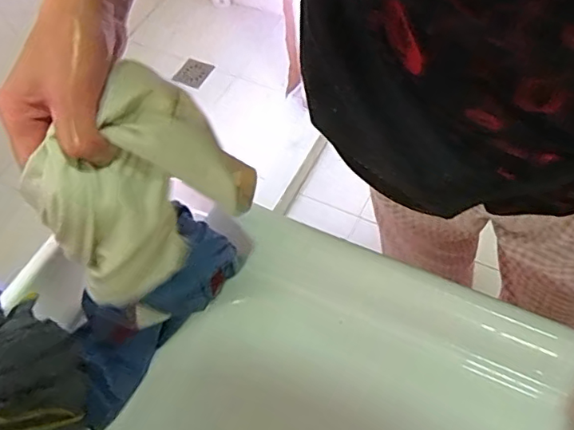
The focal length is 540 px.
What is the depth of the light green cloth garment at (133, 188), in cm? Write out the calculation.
Endpoints: (60, 246), (205, 115)
Actual span ~ 13.7 cm
Apparent span = sqrt((205 - 60)**2 + (246 - 115)**2) = 195 px
Distance = focal length * actual span / apparent span = 540 * 13.7 / 195 = 37.9 cm
